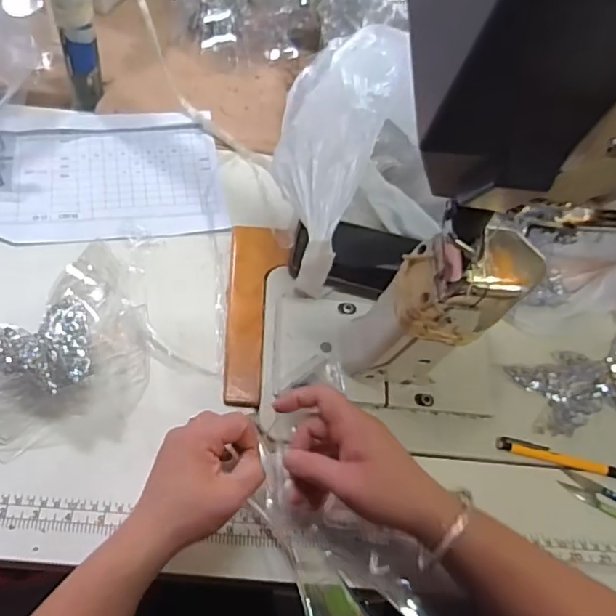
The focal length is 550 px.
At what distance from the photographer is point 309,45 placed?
81.6 centimetres

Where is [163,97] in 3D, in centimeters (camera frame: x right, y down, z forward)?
(-18.9, -26.2, 69.0)

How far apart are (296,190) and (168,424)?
0.23 m

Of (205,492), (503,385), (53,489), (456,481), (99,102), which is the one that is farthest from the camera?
(99,102)

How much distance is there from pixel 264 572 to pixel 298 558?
1.10 inches

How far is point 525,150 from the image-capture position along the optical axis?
0.783 ft

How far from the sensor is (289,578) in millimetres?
403

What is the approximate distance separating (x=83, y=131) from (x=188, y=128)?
0.412 feet

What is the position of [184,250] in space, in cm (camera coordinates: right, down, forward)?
(-13.5, -5.8, 56.6)

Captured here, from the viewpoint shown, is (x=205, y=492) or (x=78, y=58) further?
(x=78, y=58)

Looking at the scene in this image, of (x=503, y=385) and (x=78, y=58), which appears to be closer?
(x=503, y=385)

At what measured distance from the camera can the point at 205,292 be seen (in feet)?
1.77

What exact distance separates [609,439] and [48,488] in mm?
505

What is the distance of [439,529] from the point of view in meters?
0.37

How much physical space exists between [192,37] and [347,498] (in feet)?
2.21

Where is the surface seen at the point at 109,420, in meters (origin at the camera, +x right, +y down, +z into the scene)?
(-0.175, 0.099, 0.444)

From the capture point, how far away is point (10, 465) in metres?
0.40

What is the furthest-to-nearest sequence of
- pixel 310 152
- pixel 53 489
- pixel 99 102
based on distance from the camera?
pixel 99 102 > pixel 310 152 > pixel 53 489

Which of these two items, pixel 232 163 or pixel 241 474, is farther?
pixel 232 163

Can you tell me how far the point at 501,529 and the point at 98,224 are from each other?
46.4 cm

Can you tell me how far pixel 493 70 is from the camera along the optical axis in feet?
0.67

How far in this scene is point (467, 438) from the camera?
51.1cm

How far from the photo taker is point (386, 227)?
583 mm
